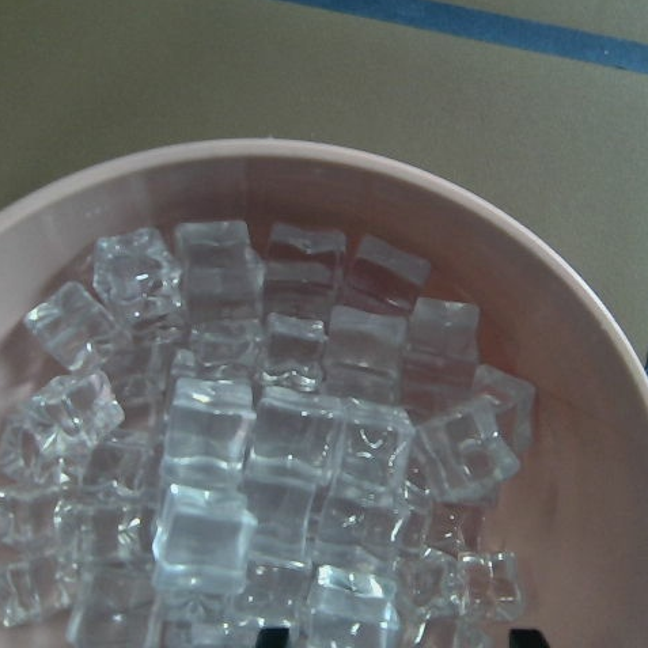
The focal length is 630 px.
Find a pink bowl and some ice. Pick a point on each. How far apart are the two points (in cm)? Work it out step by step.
Pink bowl: pixel (590, 515), depth: about 18.1 cm
Ice: pixel (69, 322), depth: about 17.7 cm
Offset across the image: about 15.8 cm
Depth offset = 18.1 - 17.7 = 0.4 cm
Total distance = sqrt(offset across the image^2 + depth offset^2) = sqrt(15.8^2 + 0.4^2) = 15.8 cm
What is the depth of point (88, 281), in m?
0.174
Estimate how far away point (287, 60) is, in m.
0.222
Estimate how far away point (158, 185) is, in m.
0.144
